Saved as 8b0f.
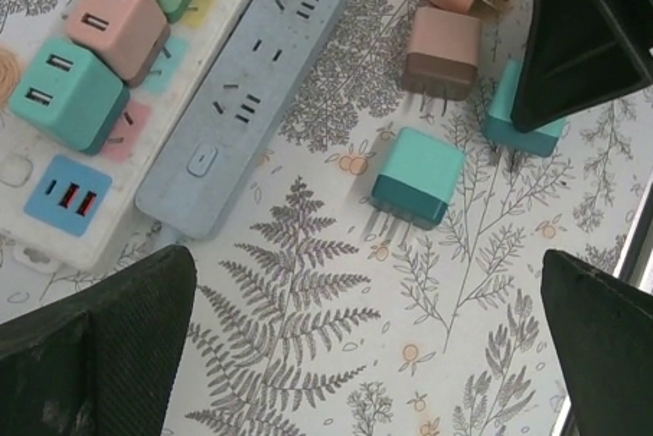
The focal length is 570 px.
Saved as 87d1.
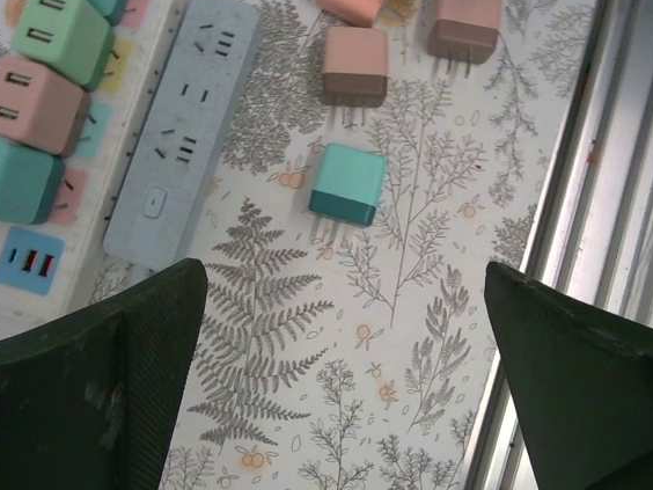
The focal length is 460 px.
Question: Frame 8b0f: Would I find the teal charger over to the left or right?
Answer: Right.

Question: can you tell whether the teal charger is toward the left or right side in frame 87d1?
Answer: Left.

